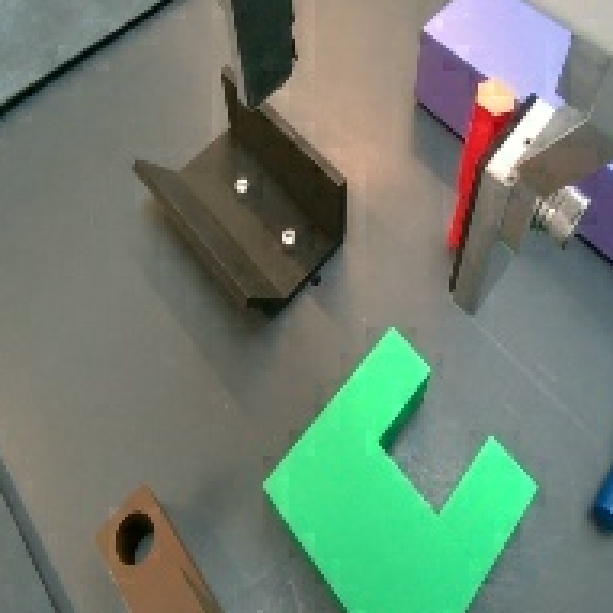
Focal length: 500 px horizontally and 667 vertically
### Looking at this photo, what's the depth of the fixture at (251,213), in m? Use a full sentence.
The camera sees the fixture at (251,213) at a depth of 0.358 m.

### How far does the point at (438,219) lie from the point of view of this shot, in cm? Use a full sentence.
The distance from the camera to the point at (438,219) is 35.7 cm.

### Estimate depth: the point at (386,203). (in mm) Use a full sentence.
From the lens, the point at (386,203) is about 365 mm away.

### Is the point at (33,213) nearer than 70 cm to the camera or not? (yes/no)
Yes

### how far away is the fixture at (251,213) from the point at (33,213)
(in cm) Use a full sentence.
In the real scene, the point at (33,213) and the fixture at (251,213) are separated by 16.5 cm, point to point.

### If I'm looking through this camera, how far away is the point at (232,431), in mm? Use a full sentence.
The camera sees the point at (232,431) at a depth of 303 mm.

